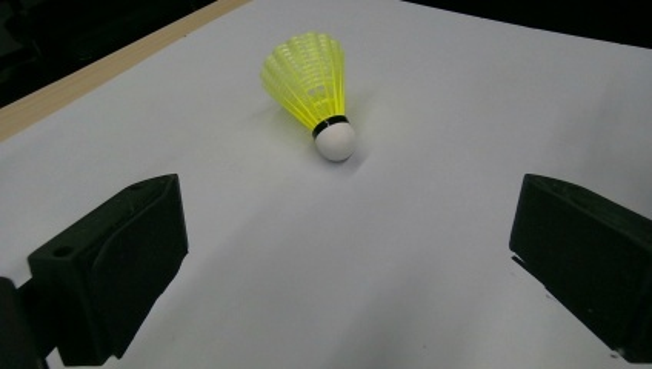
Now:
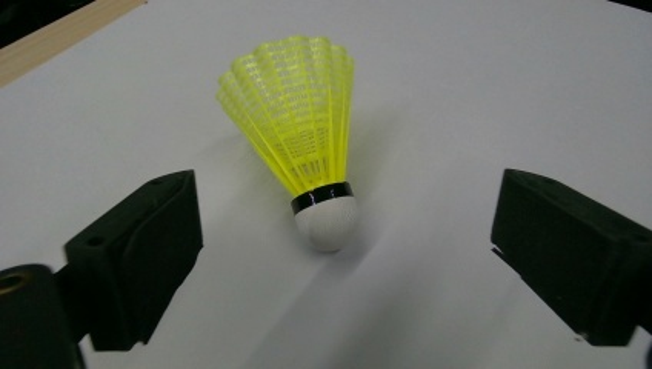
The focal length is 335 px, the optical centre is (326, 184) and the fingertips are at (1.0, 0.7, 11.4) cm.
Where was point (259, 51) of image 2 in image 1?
[289, 41]
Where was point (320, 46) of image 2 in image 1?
[324, 39]
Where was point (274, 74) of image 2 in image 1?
[300, 54]
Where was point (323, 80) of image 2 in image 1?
[328, 58]
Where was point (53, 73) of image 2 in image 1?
[124, 81]
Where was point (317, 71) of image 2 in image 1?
[324, 53]
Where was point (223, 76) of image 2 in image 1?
[267, 59]
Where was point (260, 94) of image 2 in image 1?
[292, 66]
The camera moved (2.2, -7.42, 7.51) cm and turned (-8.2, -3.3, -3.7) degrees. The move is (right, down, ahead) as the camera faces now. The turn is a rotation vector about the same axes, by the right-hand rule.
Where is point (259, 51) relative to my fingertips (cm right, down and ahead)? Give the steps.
In image 1: (289, 41)
Lens distortion: small
Corrected for the turn = (289, 41) rotated by (8.2, 3.3, 3.7) degrees = (318, -21)
Disparity in y = -21 - 51 = -72 px
Pixels from centre = -21 - 184 = -205 px
Depth = (focal length × move down - pixels from centre × move ahead) / disparity = (335 × (-7.42) - (-205) × 7.51) / (-72) = (-2485.7 - (-1539.55)) / (-72) = -946.15 / (-72) = 13.1 cm
Right of the camera = (x - centre x) × depth / focal length = (259 - 326) × 13.1 / 335 = -2.6 cm
Down from the camera = (y - centre y) × depth / focal length = (51 - 184) × 13.1 / 335 = -5.2 cm
From the fingertips = (right, down, depth) - fingertips = (-2.6, -5.2, 13.1) - (1.0, 0.7, 11.4) = (-3.6, -5.9, 1.7) cm
Is that point where the fingertips would close? no
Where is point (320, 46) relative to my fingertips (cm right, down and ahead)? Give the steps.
In image 1: (324, 39)
Lens distortion: small
Corrected for the turn = (324, 39) rotated by (8.2, 3.3, 3.7) degrees = (356, -22)
Disparity in y = -22 - 46 = -68 px
Pixels from centre = -22 - 184 = -206 px
Depth = (focal length × move down - pixels from centre × move ahead) / disparity = (335 × (-7.42) - (-206) × 7.51) / (-68) = (-2485.7 - (-1547.06)) / (-68) = -938.64 / (-68) = 13.8 cm
Right of the camera = (x - centre x) × depth / focal length = (320 - 326) × 13.8 / 335 = -0.2 cm
Down from the camera = (y - centre y) × depth / focal length = (46 - 184) × 13.8 / 335 = -5.7 cm
From the fingertips = (right, down, depth) - fingertips = (-0.2, -5.7, 13.8) - (1.0, 0.7, 11.4) = (-1.2, -6.4, 2.4) cm
Is that point where the fingertips would close? no
